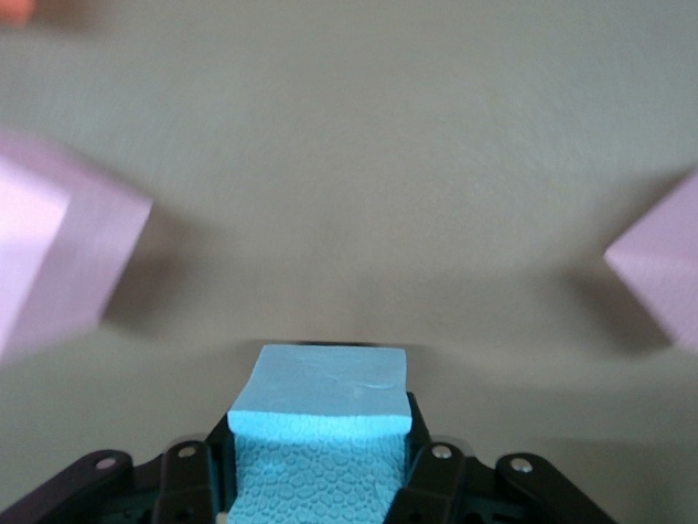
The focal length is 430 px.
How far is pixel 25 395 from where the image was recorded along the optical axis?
8.18 inches

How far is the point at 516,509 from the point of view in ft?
0.327

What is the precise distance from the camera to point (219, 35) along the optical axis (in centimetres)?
19.0

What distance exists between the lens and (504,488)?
0.343 feet

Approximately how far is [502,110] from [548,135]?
2.4 centimetres

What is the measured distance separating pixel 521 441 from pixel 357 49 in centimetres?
20.1

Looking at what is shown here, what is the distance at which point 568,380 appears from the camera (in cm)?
20.5

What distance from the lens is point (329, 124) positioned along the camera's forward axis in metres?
0.194

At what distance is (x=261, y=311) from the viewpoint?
0.203m

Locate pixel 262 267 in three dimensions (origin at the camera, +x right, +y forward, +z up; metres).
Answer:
(-0.040, 0.200, -0.003)

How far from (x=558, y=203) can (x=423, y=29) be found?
99 mm

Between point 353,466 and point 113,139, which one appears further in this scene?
point 113,139

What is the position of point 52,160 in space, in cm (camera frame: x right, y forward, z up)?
(-13.4, 19.3, 4.6)

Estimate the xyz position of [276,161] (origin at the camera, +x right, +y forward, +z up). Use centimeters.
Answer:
(-3.3, 19.5, 4.6)

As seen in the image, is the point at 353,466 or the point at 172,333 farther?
the point at 172,333

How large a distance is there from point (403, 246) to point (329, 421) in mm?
92

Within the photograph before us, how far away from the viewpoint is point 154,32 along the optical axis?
190 mm

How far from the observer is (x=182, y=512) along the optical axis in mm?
84

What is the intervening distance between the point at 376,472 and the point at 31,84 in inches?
8.62

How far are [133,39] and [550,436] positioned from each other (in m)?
0.270

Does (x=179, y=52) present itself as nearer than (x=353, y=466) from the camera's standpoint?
No
